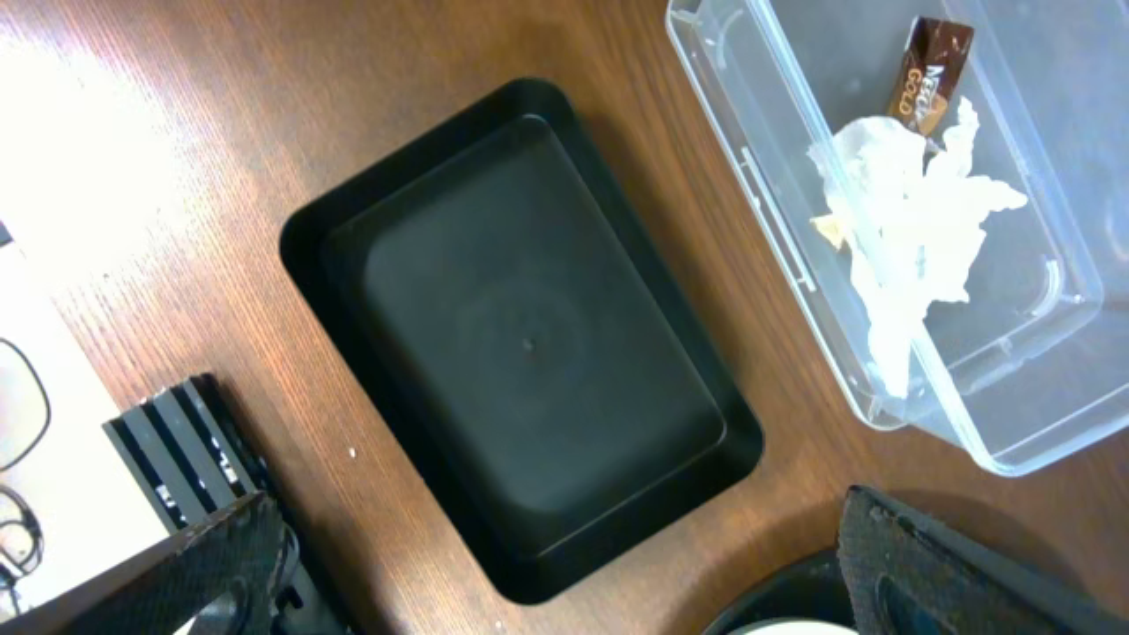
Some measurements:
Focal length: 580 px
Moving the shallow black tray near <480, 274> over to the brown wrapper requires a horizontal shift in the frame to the right.
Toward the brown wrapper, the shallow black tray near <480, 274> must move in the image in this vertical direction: up.
